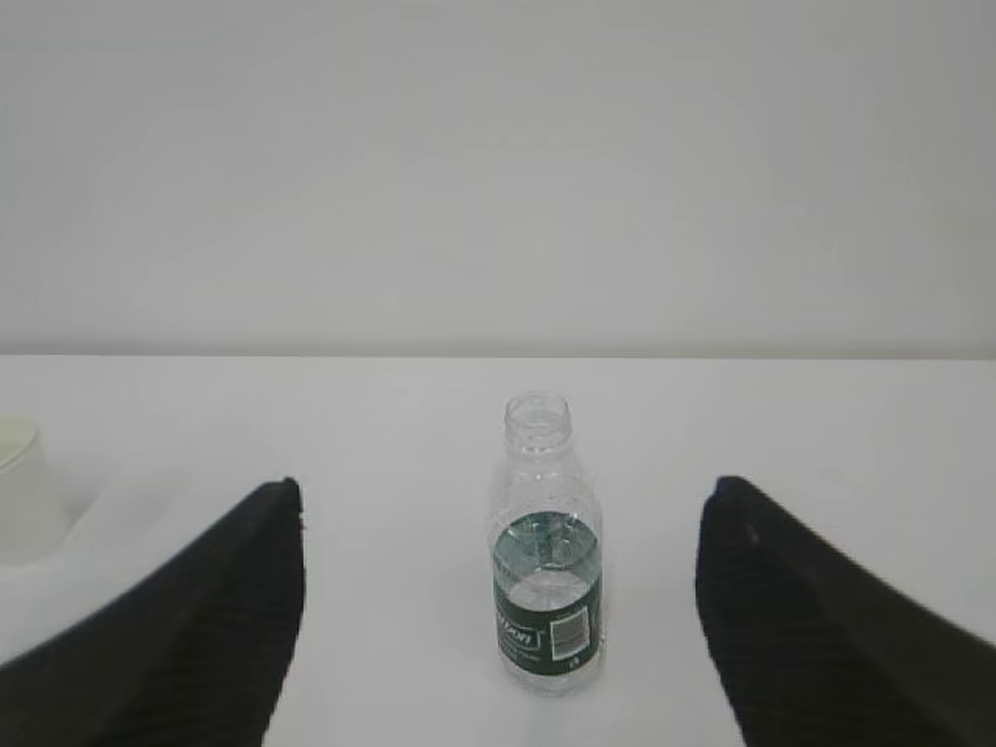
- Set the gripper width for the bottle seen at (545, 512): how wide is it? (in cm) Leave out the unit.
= 5.2
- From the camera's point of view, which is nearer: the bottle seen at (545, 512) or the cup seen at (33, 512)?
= bottle
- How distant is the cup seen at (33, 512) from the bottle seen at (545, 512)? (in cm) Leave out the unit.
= 35.3
